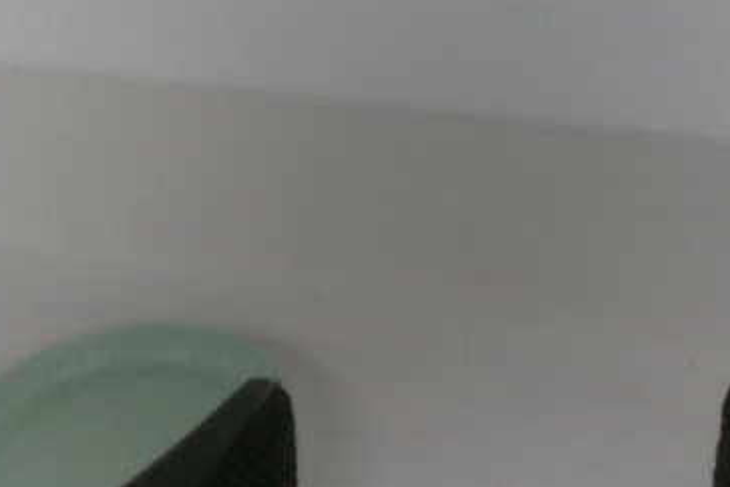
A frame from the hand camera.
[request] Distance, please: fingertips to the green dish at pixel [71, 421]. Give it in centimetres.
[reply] Something like 43 centimeters.
